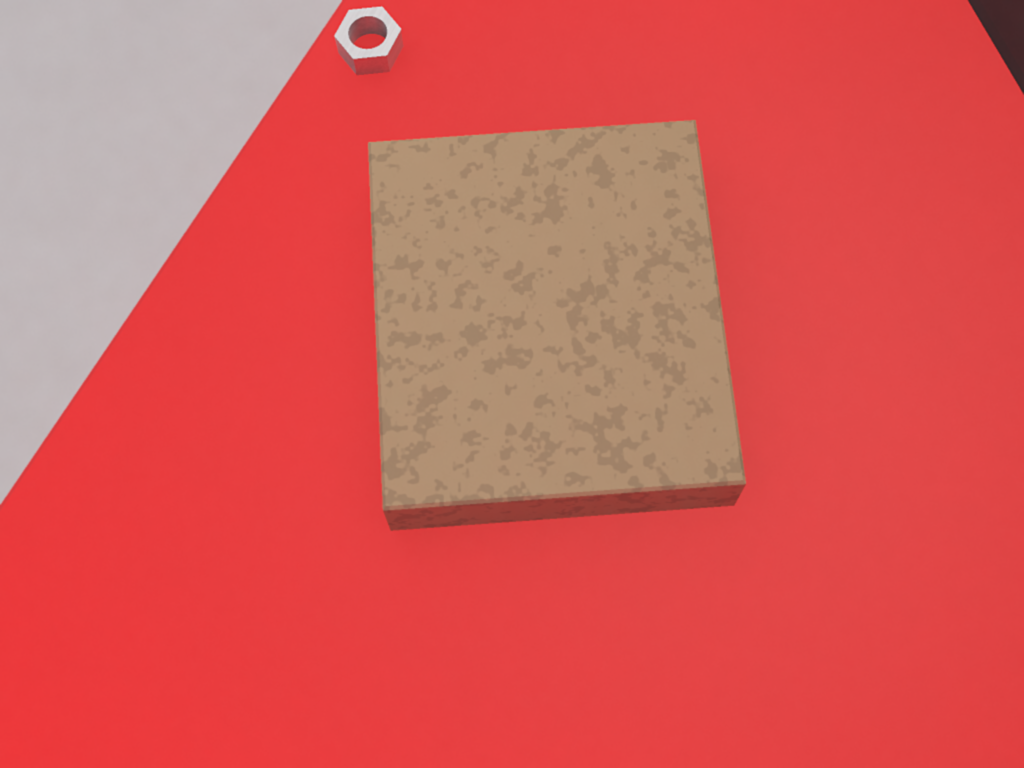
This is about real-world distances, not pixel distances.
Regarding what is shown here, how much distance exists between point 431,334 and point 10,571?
118 millimetres

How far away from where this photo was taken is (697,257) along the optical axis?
335 millimetres

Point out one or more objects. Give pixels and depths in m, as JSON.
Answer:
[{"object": "nut", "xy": [365, 26], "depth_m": 0.380}]

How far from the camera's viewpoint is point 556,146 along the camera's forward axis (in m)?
0.35

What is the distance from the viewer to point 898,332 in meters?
0.35

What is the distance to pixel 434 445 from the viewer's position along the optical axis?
1.046 ft

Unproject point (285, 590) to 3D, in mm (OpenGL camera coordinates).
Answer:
(-55, -50, -328)

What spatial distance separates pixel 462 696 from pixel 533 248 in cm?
11.0

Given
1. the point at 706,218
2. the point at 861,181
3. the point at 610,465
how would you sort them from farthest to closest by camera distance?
the point at 861,181 → the point at 706,218 → the point at 610,465

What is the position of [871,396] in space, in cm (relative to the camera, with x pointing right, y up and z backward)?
(9.2, -0.3, -34.4)

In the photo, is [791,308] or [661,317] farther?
[791,308]

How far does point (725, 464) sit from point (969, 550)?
0.07 metres

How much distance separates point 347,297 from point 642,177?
0.272 feet

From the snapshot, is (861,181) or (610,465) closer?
(610,465)

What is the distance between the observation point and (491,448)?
1.044ft

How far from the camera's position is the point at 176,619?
0.33 metres

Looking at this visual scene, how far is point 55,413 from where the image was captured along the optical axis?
132.2 centimetres

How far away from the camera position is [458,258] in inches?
13.22
